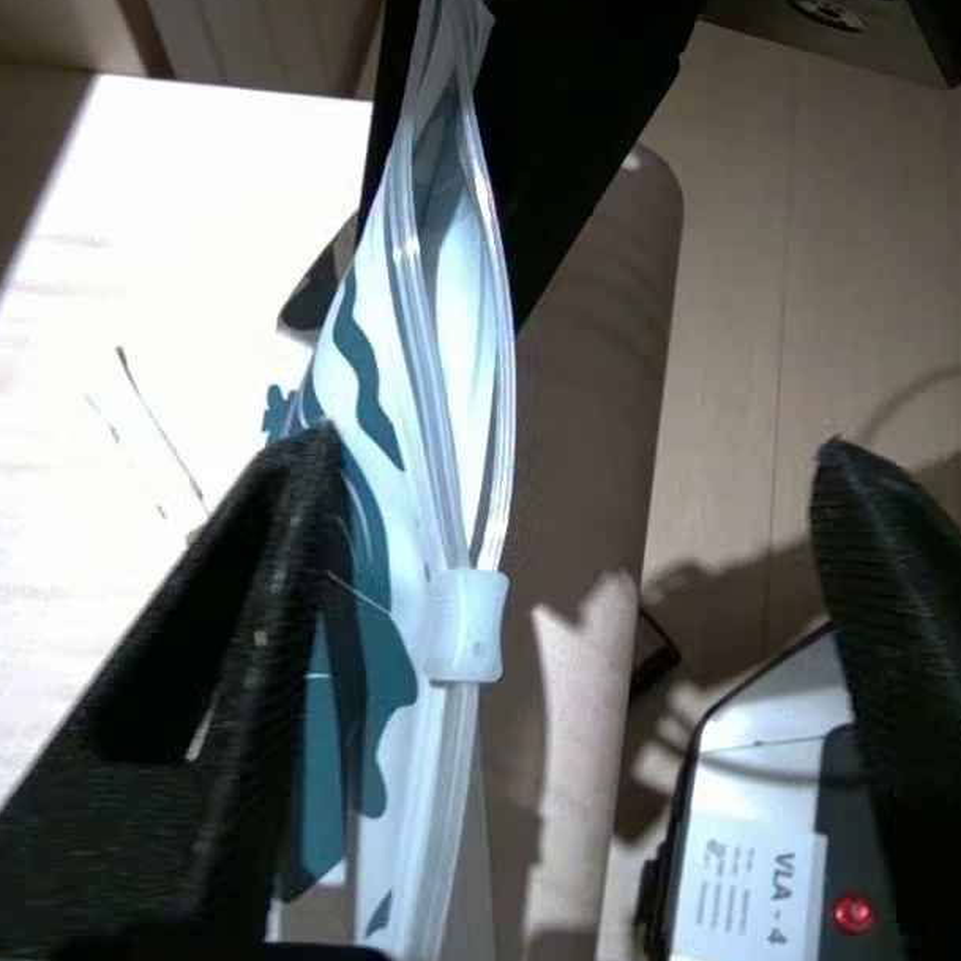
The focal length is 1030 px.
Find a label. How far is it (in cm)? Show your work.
Pixel: (748, 901)
Edges: (681, 890), (820, 909)
Size in pixels = √((820 - 681)² + (909 - 890)²) = 140 px
Real size ≈ 9.9 cm
Depth = focal length × real size / size in pixels = 1030 × 9.9 / 140 = 72.8 cm
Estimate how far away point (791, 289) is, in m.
1.23
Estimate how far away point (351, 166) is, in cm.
35.1
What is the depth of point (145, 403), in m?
0.32
